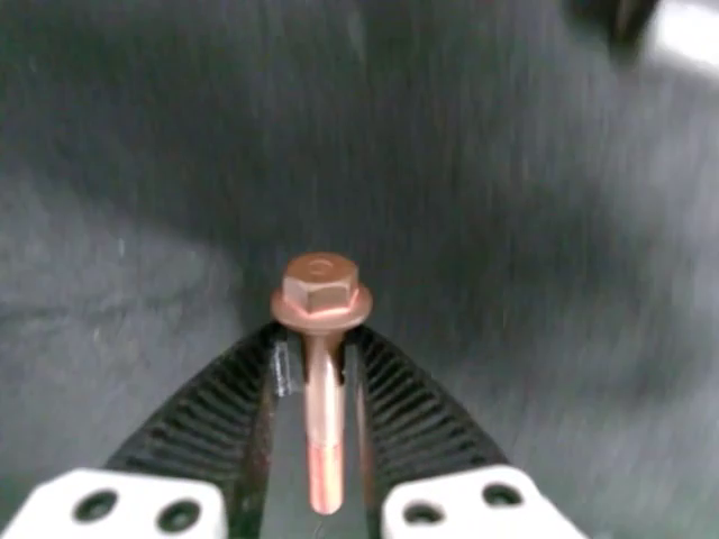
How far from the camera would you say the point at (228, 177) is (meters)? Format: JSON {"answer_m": 0.127}
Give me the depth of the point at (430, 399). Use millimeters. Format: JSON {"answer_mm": 100}
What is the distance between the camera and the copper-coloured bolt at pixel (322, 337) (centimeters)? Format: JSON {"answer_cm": 11.7}
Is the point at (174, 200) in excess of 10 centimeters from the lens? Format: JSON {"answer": true}
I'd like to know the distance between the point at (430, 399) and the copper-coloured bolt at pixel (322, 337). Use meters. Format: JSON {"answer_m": 0.030}
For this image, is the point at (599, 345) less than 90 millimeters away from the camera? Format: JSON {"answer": false}
